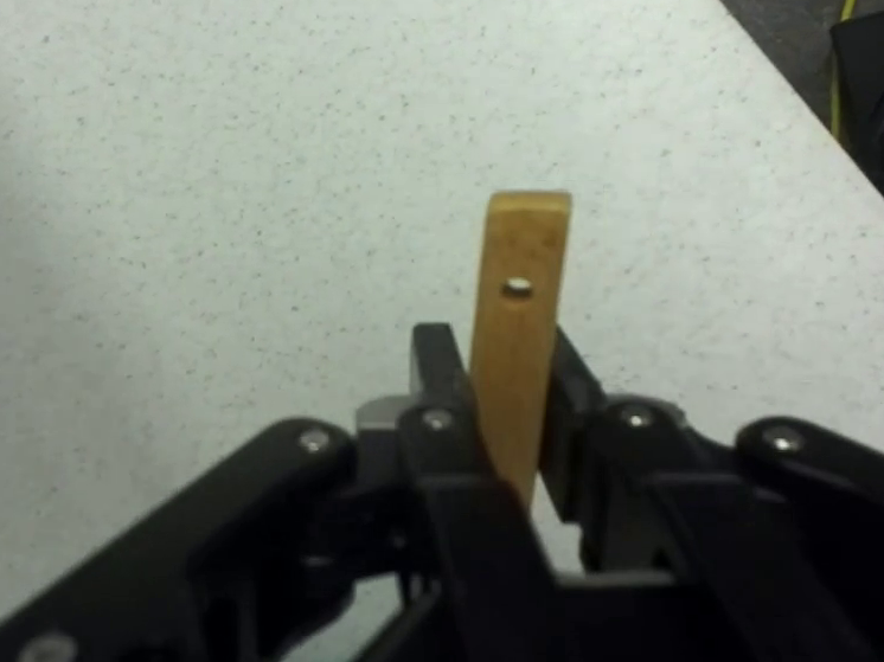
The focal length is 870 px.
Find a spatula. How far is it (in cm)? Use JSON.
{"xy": [517, 345], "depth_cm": 13.9}
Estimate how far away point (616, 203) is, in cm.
30.5
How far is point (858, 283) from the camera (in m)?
0.284
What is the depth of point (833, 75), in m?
1.046
